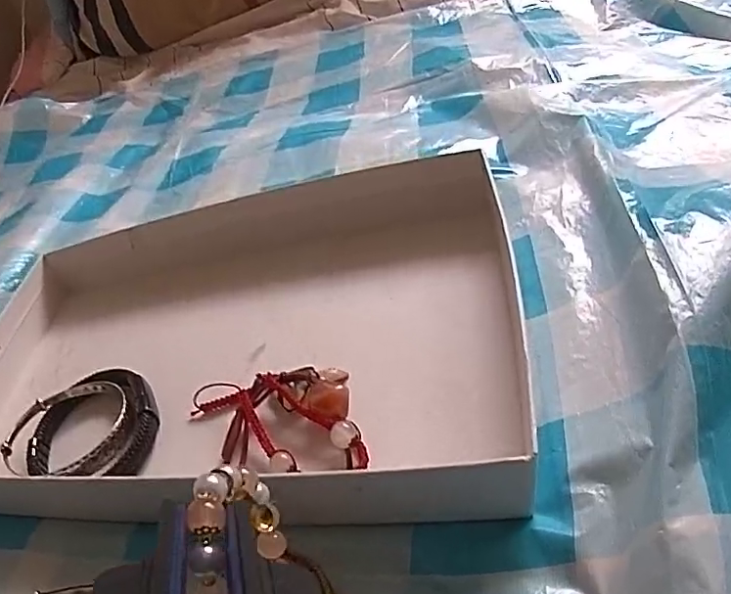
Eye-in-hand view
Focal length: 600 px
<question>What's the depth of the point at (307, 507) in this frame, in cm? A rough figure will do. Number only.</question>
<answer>19</answer>
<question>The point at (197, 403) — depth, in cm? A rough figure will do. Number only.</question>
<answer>26</answer>
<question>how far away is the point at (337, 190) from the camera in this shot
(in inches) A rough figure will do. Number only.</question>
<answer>13</answer>
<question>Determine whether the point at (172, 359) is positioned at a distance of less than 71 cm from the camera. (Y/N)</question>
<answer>Y.</answer>
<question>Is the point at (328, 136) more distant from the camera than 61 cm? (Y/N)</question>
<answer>N.</answer>
